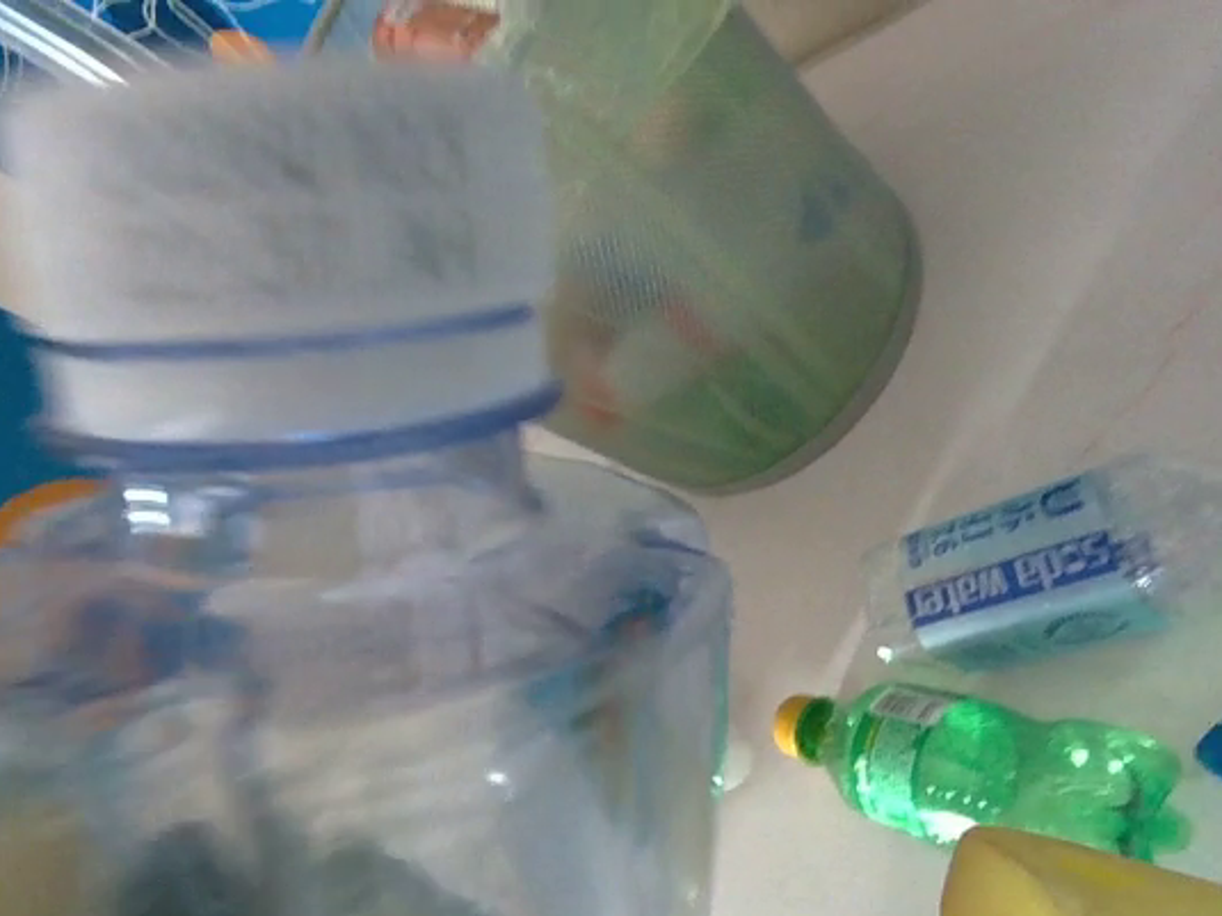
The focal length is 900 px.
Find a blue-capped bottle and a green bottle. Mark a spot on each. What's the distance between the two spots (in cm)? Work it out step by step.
Blue-capped bottle: at (1081, 560), depth ≈ 32.0 cm
Green bottle: at (933, 764), depth ≈ 33.5 cm
Difference across the image ≈ 9.0 cm
Depth difference = 33.5 - 32.0 = 1.5 cm
Straight-line distance = √(difference across the image² + depth difference²) = √(9.0² + 1.5²) = 9.1 cm
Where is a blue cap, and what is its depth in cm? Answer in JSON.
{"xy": [1218, 748], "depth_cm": 28.7}
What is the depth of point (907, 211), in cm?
49.7
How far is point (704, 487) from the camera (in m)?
0.53
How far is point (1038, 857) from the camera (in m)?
0.08
